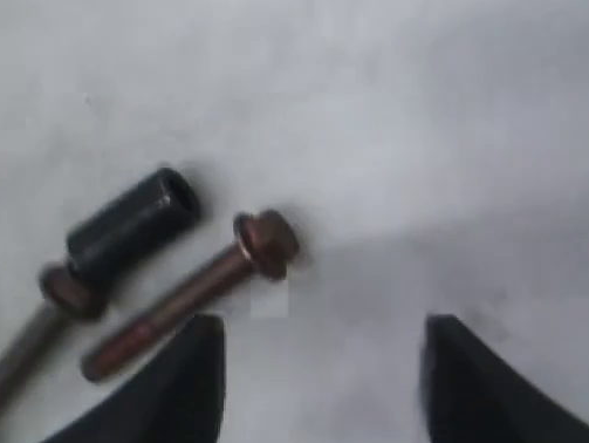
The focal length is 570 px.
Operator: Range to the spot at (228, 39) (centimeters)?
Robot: Looks like 17.0 cm.
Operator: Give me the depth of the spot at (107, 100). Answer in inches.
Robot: 7.1 in.
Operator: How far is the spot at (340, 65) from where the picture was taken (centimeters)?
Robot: Close to 16.1 cm.
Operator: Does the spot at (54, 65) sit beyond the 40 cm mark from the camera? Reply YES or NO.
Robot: NO
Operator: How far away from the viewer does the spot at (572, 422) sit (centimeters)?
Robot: I'd estimate 7.9 cm.
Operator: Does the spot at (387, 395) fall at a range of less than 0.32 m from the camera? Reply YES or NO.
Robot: YES
